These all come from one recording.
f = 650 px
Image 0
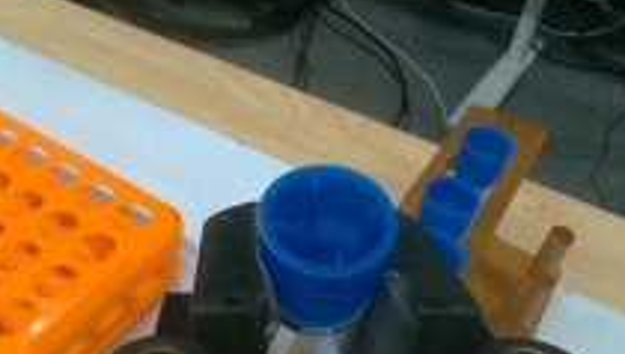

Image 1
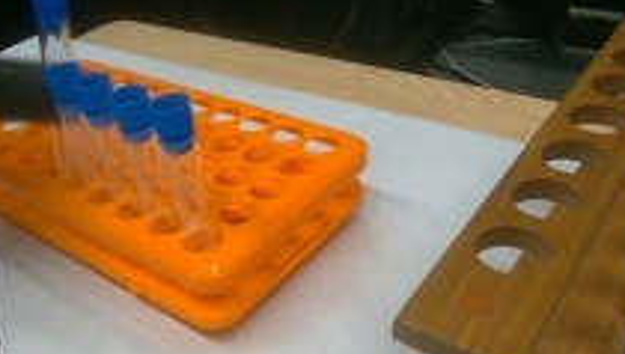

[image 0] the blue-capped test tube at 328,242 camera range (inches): 3
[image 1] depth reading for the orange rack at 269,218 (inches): 11
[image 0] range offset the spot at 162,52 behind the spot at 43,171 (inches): 8
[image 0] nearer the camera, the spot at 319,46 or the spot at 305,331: spot at 305,331
